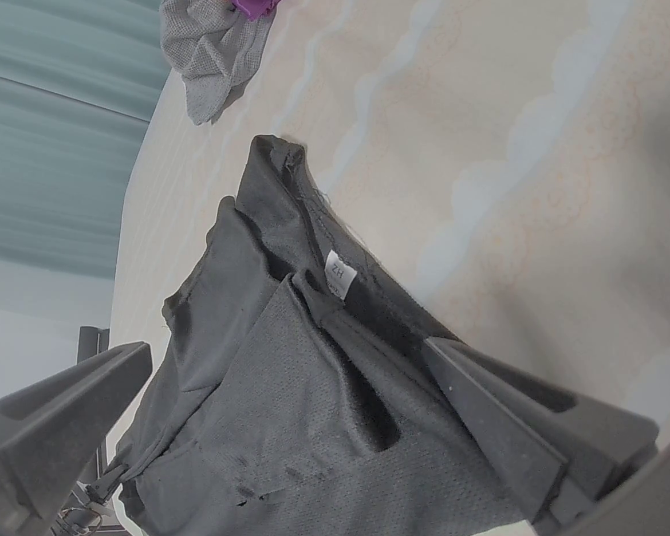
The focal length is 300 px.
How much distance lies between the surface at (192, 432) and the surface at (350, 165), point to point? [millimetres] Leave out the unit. 255
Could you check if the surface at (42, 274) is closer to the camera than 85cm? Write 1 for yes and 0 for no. 0
